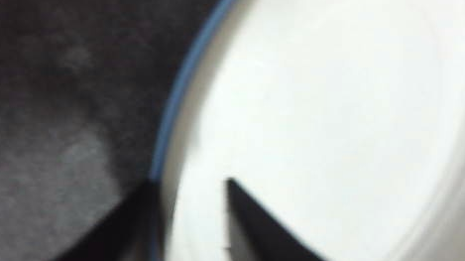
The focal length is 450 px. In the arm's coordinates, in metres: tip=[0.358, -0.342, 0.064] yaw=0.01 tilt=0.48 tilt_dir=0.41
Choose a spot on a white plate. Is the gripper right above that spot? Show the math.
White plate: at (343, 92)
Where the gripper would land: (149, 153)
Offset right in the image ≈ 0.075 m
Offset up in the image ≈ 0.016 m
Image right, in the arm's axes = (cos(yaw), sin(yaw)) = (cos(0.01), sin(0.01)) = (1.000, 0.010)
Image up, in the arm's axes = (-sin(yaw), cos(yaw)) = (-0.010, 1.000)
Move = offset right · image right + offset up · image up = 0.075 · (1.000, 0.010) + 0.016 · (-0.010, 1.000) = (0.075, 0.017) m
Goal = tip + move = (0.358, -0.342) + (0.075, 0.017) = (0.433, -0.325) m
Distance to move = √(0.075² + 0.017²) = 0.077 m
Lined up (within 0.02 m)? 0.077 ≥ 0.02, so no
